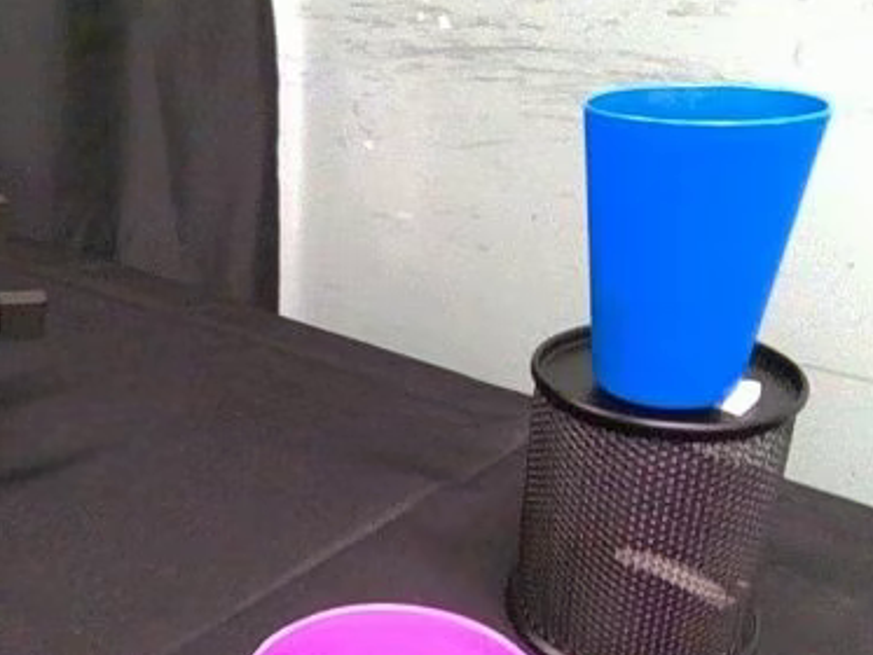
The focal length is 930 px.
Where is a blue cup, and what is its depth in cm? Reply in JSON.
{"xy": [696, 171], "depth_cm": 22.7}
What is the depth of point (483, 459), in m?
0.457
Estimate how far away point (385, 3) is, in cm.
85.5
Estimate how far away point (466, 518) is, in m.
0.407
